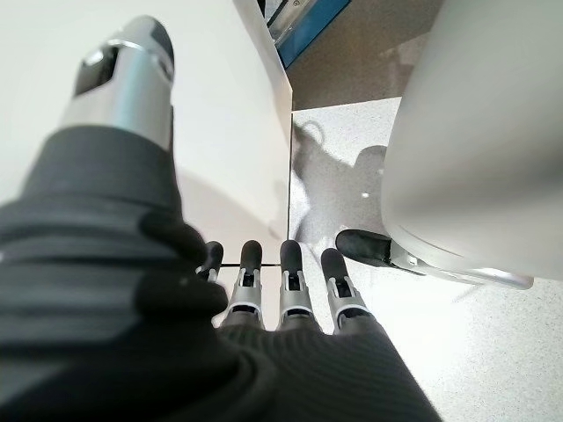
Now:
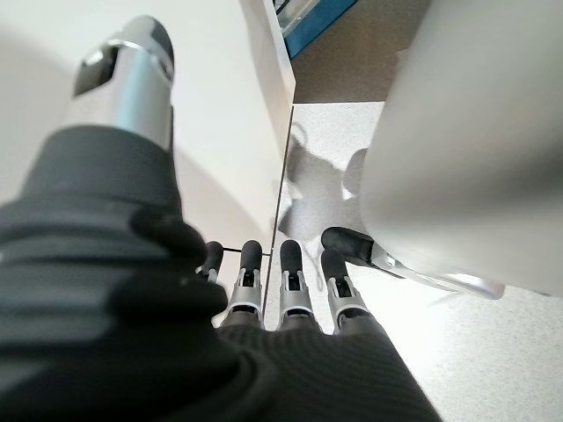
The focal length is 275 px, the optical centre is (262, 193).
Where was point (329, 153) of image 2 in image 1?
[333, 156]
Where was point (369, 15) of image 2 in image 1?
[358, 16]
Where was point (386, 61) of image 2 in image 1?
[380, 60]
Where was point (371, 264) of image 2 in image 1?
[390, 264]
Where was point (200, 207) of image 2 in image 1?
[214, 225]
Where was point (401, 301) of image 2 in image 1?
[425, 299]
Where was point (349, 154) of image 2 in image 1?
[354, 155]
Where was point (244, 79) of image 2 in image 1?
[244, 93]
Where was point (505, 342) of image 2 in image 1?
[537, 330]
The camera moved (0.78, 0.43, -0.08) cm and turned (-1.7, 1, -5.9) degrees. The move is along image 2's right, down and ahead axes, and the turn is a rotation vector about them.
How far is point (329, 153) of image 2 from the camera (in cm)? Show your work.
Match in image 1: (333, 156)
Lens distortion: small
With the camera's turn undone = (333, 156) rotated by (1.7, -1, 5.9) degrees = (332, 155)
Disparity in x = 332 - 329 = 3 px, too small to triangulate
Estimated depth ≈ 69.2 cm
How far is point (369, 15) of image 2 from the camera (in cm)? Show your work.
Match in image 1: (358, 16)
Lens distortion: too large to triangulate
Estimated depth ≈ 77.8 cm
